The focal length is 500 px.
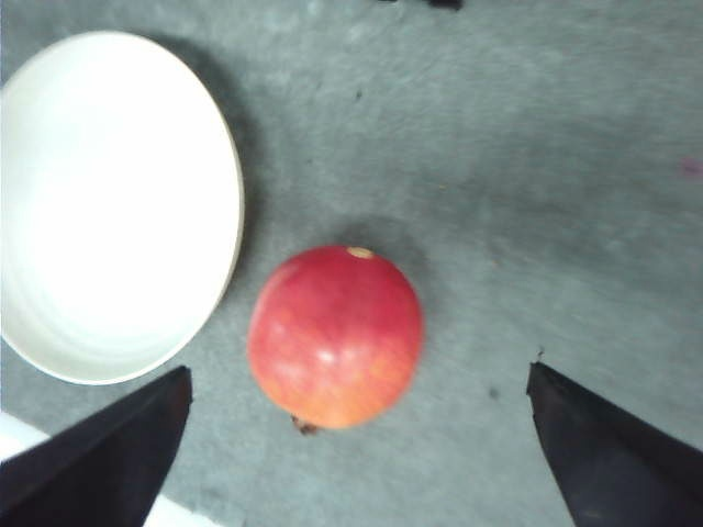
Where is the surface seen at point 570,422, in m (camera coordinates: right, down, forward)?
(0.043, 0.033, 0.103)

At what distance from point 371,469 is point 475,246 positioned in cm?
12.8

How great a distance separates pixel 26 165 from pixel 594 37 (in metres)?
0.341

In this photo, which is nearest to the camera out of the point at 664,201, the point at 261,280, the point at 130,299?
the point at 664,201

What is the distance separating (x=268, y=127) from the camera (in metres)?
0.282

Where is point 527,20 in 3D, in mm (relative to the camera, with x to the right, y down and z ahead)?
(80, -116, 239)

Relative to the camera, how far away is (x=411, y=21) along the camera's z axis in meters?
0.257

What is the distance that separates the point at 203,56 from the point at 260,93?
0.047 meters

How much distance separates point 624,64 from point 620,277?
0.097 meters

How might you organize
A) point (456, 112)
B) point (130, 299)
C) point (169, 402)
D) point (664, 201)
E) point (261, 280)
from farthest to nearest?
1. point (130, 299)
2. point (261, 280)
3. point (456, 112)
4. point (664, 201)
5. point (169, 402)

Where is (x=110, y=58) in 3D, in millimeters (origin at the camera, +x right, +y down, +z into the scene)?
(-148, -120, 295)

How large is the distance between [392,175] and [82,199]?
0.667 ft

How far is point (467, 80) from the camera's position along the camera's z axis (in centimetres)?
24.8

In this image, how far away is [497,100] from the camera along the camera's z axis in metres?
0.243

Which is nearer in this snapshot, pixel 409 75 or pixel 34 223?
pixel 409 75

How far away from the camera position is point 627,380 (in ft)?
0.736

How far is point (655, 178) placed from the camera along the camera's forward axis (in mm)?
222

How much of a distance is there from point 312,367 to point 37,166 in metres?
0.256

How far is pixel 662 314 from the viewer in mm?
220

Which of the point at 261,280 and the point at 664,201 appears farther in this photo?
the point at 261,280

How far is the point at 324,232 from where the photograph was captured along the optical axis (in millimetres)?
271

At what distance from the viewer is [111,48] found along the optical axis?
29.2cm
